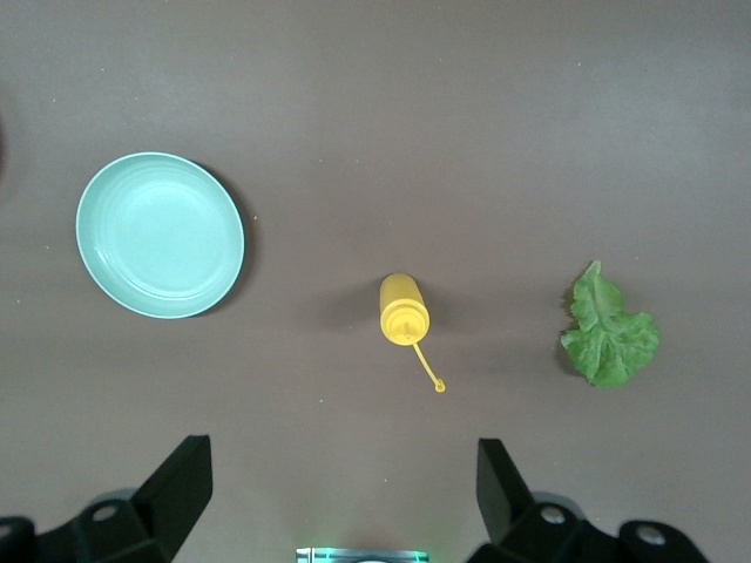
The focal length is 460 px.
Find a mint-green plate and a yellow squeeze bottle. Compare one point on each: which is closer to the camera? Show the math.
Mint-green plate: pixel (160, 235), depth ≈ 55.4 cm
Yellow squeeze bottle: pixel (405, 319), depth ≈ 43.0 cm
Compare the depths: 43.0 < 55.4
Closer: yellow squeeze bottle
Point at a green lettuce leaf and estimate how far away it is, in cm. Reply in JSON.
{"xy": [614, 343], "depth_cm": 57.9}
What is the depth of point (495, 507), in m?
0.125
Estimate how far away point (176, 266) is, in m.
0.563
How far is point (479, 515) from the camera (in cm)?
65.6
